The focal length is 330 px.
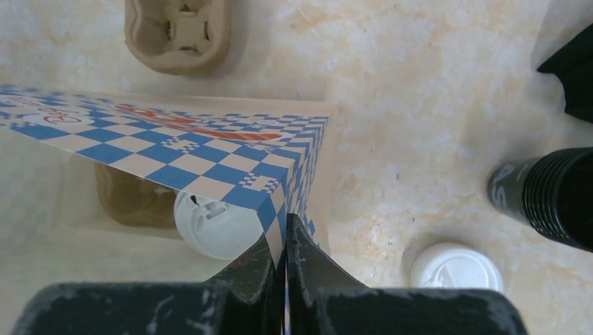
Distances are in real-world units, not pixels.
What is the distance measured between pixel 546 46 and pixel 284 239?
0.443 metres

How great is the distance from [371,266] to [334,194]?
10.1 centimetres

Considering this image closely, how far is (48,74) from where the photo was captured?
420mm

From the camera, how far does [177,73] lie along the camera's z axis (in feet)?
1.176

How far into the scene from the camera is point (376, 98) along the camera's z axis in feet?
1.319

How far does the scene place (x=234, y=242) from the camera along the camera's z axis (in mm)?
277

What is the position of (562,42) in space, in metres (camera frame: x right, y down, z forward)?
(0.316, -0.149, 0.391)

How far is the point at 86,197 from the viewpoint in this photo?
0.384m

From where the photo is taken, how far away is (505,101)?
395mm

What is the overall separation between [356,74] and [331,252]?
8.69 inches

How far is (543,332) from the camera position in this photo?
1.302ft

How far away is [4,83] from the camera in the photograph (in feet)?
1.385

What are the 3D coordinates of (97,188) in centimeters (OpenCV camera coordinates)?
(-23.3, 2.4, 38.1)

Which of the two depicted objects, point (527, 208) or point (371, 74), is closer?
point (527, 208)

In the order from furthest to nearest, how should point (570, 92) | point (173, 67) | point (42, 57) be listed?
point (42, 57) > point (570, 92) > point (173, 67)

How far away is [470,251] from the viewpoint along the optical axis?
14.25 inches

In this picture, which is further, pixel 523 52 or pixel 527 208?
pixel 523 52

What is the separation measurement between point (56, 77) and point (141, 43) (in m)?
0.162

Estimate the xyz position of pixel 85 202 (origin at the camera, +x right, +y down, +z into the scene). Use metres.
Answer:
(-0.250, 0.041, 0.384)

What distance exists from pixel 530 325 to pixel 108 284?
20.13 inches

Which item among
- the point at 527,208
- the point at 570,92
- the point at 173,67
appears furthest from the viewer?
the point at 570,92

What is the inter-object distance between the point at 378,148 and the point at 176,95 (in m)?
0.260

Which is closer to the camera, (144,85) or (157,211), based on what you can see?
(157,211)
